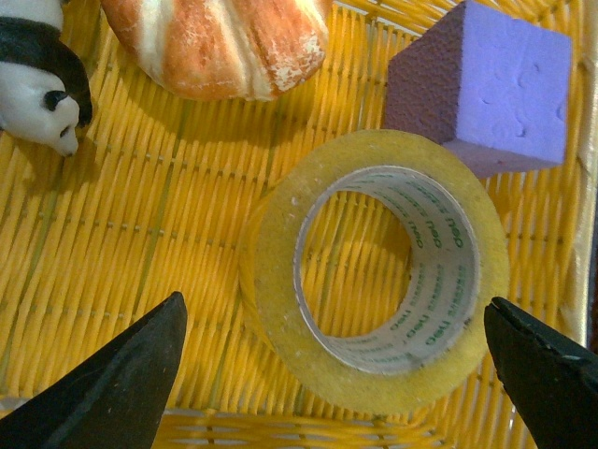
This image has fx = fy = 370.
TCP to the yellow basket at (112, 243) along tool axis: 2.5 inches
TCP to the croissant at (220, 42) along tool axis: 3.1 inches
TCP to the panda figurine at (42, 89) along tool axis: 2.2 inches
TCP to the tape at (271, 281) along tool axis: 1.1 inches
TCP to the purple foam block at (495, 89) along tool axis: 3.3 inches
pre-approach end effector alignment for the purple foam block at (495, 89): 2.9 inches right / 1.7 inches up
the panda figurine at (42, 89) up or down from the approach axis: up
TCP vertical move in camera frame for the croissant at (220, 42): up
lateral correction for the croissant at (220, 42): left
